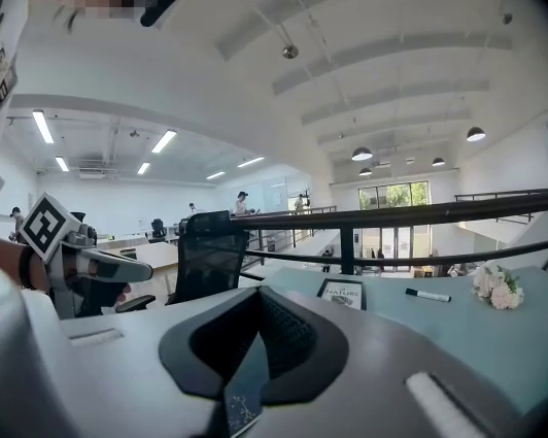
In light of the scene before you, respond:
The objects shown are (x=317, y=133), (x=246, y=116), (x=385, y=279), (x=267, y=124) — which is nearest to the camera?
(x=385, y=279)

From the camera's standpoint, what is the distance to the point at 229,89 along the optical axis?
195.3 centimetres

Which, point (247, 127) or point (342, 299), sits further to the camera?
point (247, 127)

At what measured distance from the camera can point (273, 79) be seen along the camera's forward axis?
2.440 meters

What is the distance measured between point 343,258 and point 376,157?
19.486ft

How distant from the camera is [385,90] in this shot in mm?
2549

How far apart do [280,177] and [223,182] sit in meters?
2.393

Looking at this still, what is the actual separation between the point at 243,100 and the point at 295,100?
4.910 feet

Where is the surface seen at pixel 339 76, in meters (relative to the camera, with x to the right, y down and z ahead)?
(1.396, -2.857, 2.347)

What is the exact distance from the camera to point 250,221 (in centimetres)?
96.5

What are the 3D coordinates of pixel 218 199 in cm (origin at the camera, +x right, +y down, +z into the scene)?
(-223.4, -78.9, 601.7)

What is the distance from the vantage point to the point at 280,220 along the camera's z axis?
85.3cm

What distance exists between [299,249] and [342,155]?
3.988 m

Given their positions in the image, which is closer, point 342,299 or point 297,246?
point 342,299

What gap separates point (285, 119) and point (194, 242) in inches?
144.72

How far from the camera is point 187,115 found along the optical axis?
1.474 meters

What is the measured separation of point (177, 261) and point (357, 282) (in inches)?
42.73

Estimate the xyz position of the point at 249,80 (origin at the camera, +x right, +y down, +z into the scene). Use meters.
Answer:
(-0.416, -2.617, 2.302)

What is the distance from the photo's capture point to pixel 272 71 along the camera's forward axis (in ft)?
7.280

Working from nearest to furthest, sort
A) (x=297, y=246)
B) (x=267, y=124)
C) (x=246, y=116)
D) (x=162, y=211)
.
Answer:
(x=246, y=116) < (x=267, y=124) < (x=297, y=246) < (x=162, y=211)

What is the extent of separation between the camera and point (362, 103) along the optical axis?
9.648ft

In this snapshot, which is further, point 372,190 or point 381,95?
point 372,190

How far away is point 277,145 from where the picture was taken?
319.6 cm
